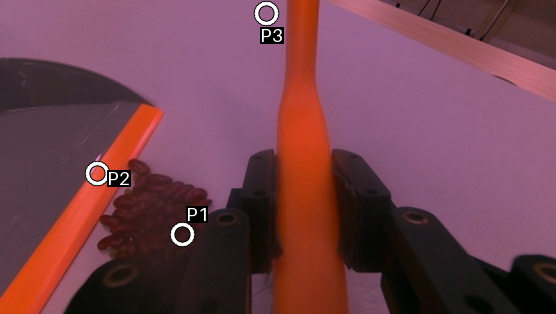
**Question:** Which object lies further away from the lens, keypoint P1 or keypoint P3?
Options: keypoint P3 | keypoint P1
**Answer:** keypoint P3

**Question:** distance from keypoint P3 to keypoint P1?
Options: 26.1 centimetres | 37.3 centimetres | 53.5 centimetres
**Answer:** 26.1 centimetres

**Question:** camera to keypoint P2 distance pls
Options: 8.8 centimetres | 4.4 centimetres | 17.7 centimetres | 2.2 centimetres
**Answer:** 17.7 centimetres

